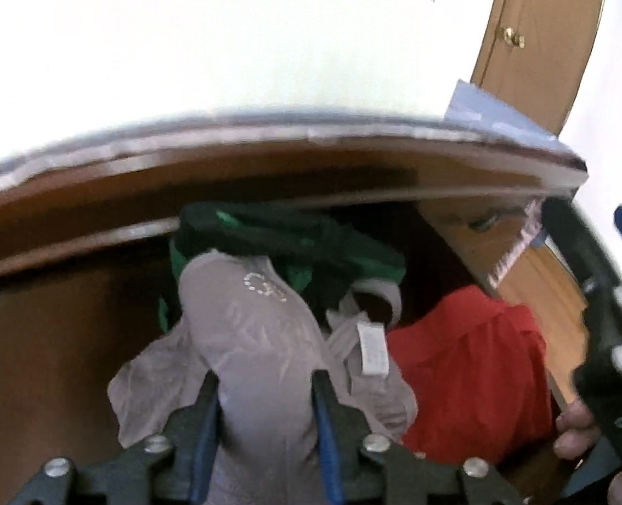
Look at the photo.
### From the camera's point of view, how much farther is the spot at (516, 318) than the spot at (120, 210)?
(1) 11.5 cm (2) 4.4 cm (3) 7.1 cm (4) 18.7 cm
(2)

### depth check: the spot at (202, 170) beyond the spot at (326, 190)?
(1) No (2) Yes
(1)

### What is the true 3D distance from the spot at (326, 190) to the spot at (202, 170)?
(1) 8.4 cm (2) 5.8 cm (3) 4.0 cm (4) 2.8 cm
(1)

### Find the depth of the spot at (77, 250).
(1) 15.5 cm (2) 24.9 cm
(1)

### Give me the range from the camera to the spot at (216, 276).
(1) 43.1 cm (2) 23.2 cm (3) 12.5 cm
(3)

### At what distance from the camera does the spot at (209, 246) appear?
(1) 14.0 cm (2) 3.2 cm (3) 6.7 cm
(1)

